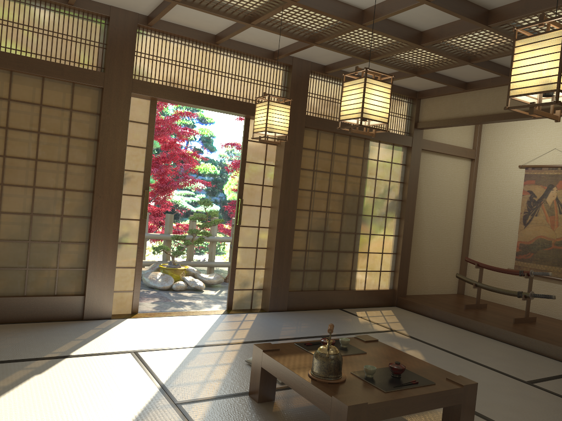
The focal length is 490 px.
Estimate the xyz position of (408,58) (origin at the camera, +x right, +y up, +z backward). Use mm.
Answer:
(1360, 1618, -5188)

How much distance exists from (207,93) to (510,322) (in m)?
4.43

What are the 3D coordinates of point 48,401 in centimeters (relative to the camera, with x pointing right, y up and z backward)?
(-139, -114, -289)

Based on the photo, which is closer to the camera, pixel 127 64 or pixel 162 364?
pixel 162 364

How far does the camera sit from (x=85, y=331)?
4284mm

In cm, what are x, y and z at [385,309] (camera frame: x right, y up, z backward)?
(139, -132, -648)

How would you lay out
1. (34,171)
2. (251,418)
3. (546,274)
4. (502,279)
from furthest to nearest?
(502,279) → (546,274) → (34,171) → (251,418)

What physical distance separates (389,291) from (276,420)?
13.5 feet

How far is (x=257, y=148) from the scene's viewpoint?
18.7ft

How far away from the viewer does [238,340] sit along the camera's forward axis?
448 cm

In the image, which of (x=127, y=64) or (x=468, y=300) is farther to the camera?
(x=468, y=300)

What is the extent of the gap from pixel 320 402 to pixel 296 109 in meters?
3.82

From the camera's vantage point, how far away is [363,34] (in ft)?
15.1

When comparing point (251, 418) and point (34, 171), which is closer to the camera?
point (251, 418)

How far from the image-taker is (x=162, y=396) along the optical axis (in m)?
3.12

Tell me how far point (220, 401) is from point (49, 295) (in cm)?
233

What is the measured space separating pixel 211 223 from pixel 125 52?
3.26 m

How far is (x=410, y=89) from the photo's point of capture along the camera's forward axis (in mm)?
6635

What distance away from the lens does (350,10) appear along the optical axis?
4136 mm

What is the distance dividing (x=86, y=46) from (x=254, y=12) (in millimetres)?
1622

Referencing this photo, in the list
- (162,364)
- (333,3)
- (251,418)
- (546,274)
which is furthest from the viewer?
(546,274)

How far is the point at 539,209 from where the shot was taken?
657 cm

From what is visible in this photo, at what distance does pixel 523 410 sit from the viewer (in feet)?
11.4
